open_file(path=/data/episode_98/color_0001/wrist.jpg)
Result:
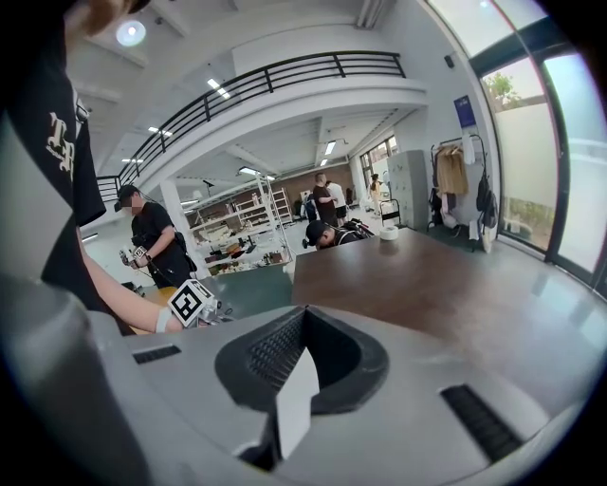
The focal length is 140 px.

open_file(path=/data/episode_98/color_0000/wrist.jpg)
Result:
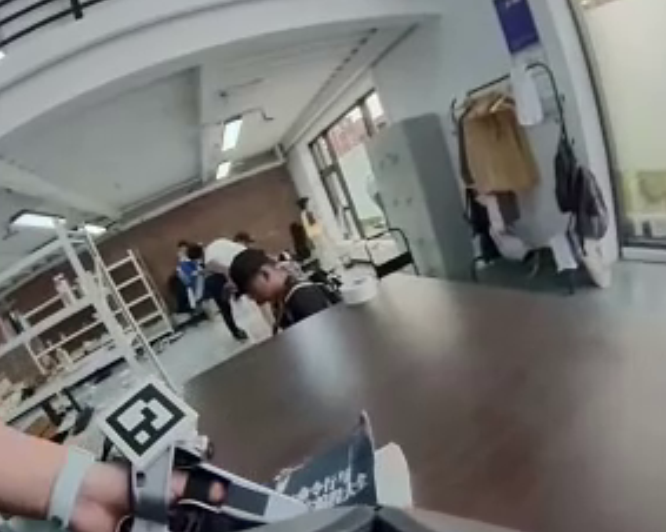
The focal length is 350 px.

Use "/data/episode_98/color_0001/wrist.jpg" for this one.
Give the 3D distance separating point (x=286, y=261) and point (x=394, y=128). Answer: About 4.33 m, straight-line.
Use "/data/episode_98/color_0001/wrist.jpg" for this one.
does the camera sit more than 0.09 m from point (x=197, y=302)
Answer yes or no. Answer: yes
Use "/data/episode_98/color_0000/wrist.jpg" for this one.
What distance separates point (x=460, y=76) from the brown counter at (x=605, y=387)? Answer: Around 3.34 m, point to point.
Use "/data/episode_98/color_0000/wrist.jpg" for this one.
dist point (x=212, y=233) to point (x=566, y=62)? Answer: Estimated: 4.97 m.
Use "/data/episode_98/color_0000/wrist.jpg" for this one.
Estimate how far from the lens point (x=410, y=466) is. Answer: That's 0.39 m.
